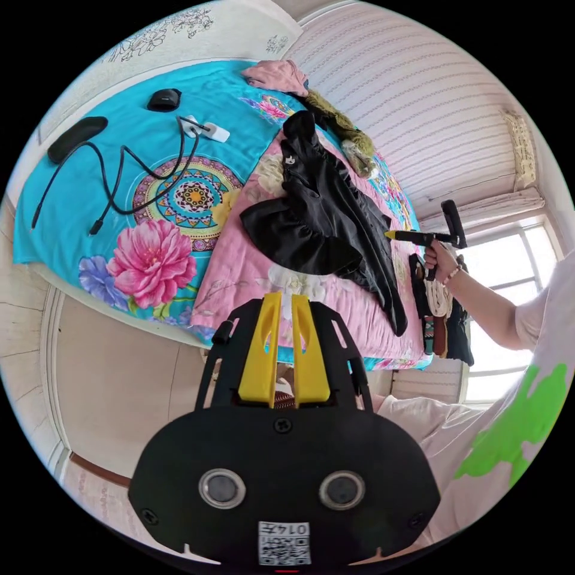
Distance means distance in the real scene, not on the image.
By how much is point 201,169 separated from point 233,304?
0.224 m

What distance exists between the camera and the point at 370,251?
435 mm

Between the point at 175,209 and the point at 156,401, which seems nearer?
the point at 175,209

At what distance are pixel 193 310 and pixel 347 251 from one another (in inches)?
10.59

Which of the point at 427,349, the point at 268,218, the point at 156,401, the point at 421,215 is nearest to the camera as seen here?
the point at 268,218

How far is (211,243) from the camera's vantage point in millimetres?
210

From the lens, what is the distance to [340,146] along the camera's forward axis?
58.8cm

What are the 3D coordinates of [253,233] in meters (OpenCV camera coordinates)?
(-0.050, -0.085, 0.229)

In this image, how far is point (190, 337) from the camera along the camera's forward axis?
0.236 m

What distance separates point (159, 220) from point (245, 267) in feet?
0.447

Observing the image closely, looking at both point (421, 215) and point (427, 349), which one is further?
point (421, 215)

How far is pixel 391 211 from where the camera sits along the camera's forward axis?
83.5 cm

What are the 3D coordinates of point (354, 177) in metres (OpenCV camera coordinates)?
(0.271, -0.481, 0.574)

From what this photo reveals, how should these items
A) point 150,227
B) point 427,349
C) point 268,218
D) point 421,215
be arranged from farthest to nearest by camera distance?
point 421,215 → point 427,349 → point 268,218 → point 150,227

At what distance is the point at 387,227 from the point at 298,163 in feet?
1.713

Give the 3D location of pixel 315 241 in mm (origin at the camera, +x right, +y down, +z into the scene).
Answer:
(46, -89, 280)

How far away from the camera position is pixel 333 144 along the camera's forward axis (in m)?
0.540

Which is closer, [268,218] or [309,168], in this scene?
[268,218]

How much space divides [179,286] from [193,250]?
0.049m

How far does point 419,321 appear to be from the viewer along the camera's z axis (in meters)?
0.816

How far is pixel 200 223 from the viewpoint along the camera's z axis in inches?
7.92

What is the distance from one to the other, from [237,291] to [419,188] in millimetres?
2398

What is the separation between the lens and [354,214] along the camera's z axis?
41.2 cm
